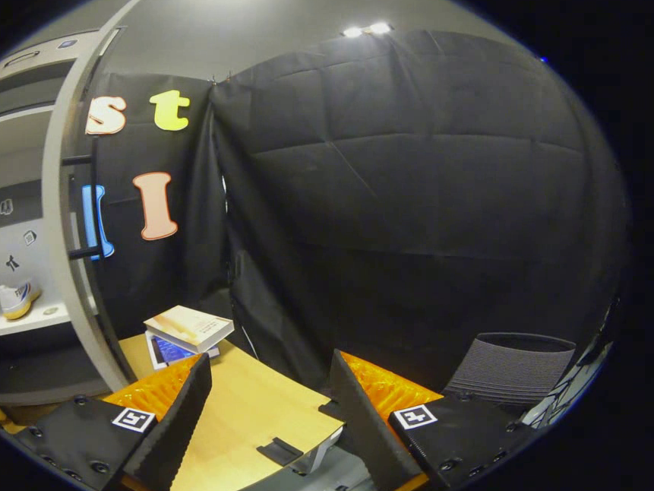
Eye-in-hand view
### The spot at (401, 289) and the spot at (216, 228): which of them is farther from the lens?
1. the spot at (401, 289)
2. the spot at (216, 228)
2.

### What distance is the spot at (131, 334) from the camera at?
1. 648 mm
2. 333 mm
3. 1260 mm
1.

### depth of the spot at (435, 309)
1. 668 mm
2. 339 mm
1.

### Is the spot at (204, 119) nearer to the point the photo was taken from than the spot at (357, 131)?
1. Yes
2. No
2.

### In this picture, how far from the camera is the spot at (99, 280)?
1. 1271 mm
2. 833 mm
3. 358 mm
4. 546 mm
4.

